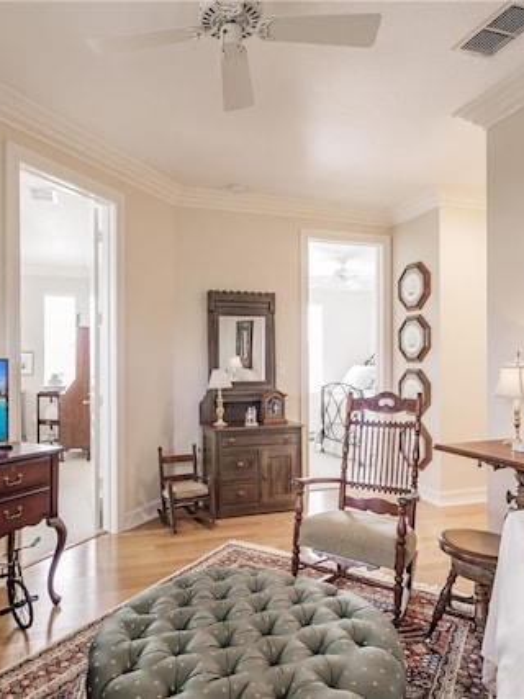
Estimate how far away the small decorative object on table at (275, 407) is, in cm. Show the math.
Endpoints: (273, 389), (273, 424)
Physical size ≈ 33.2 cm
Size in the image = 424 - 389 = 35 px
Focal length ≈ 490 px
Depth = focal length × physical size / size in the image = 490 × 33.2 / 35 = 464.8 cm
